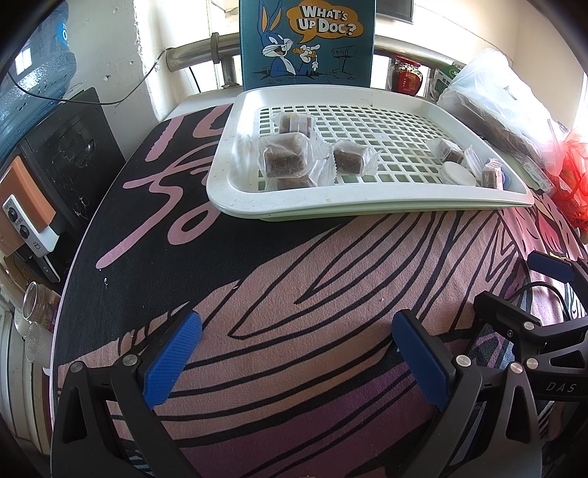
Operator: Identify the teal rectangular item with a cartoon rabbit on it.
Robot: It is a sign or box front with a picture of a cartoon rabbit and the words "What's Up Doc?".
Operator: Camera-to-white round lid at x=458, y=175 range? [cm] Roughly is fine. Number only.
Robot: 16
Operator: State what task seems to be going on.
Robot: The gripper seems to be getting ready to pick up or sort the small items in the tray.
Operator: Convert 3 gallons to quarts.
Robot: 12 quarts
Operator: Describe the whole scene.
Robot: A table covered with a dark cloth with a pink and brown pattern holds a white tray with a grid bottom, which contains several small wrapped brown pieces and a white round object. Behind it are a teal cartoon picture, a jar and a clear plastic bag, with a red bag at the right edge. Black gripper fingers with blue pads reach in from the bottom and right.
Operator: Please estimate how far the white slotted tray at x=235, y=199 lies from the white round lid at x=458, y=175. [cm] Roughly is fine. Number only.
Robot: 19
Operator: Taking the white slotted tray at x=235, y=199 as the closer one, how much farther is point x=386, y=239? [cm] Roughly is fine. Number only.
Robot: 3
